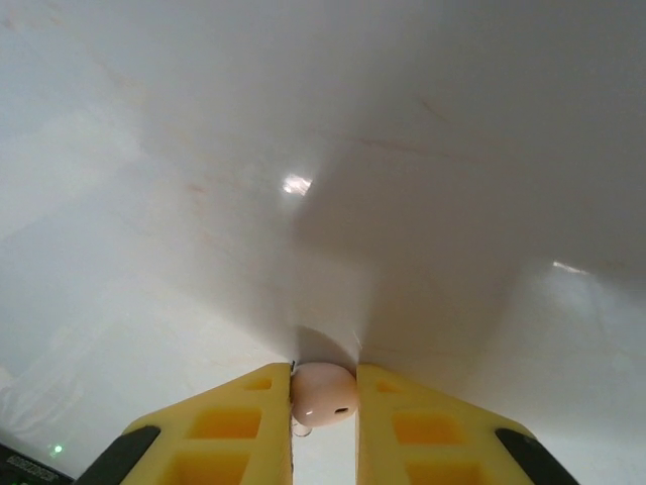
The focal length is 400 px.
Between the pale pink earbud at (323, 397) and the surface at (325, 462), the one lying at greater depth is the surface at (325, 462).
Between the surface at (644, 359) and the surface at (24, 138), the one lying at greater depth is the surface at (24, 138).
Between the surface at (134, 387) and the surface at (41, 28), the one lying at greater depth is the surface at (134, 387).
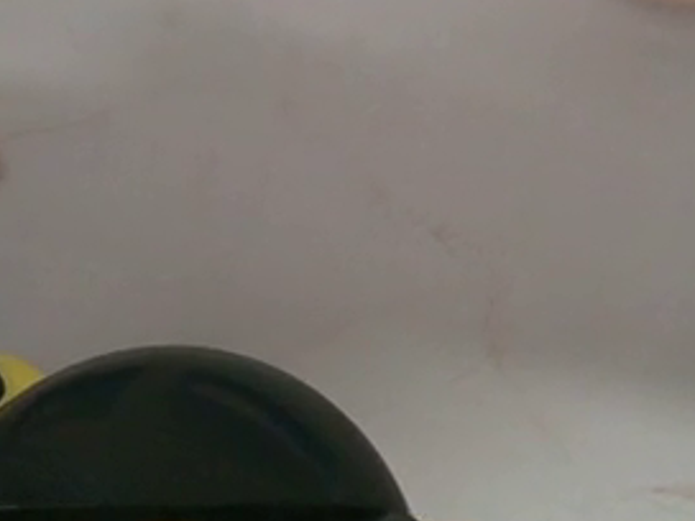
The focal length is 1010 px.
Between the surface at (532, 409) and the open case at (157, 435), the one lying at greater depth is the surface at (532, 409).
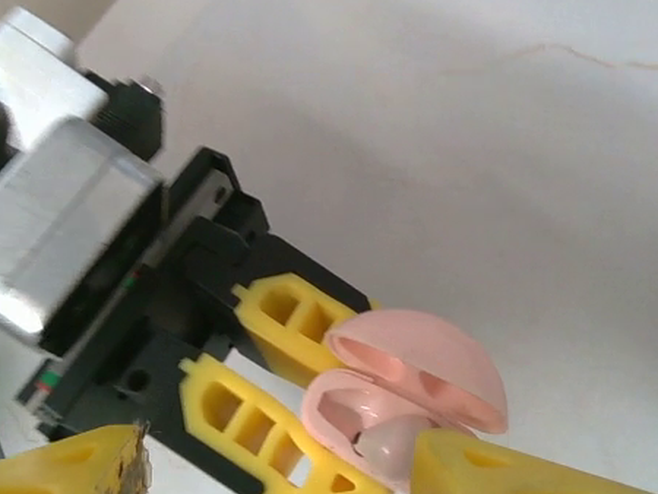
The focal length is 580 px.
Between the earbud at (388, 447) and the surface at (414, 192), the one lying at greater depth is the surface at (414, 192).
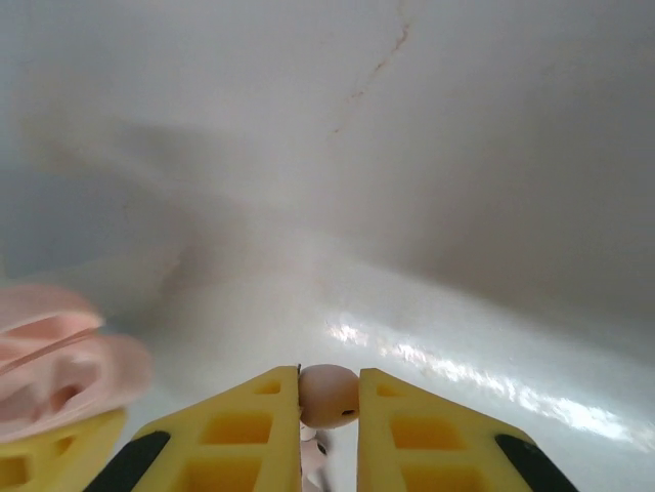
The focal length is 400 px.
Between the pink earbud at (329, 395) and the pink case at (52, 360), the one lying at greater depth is the pink case.
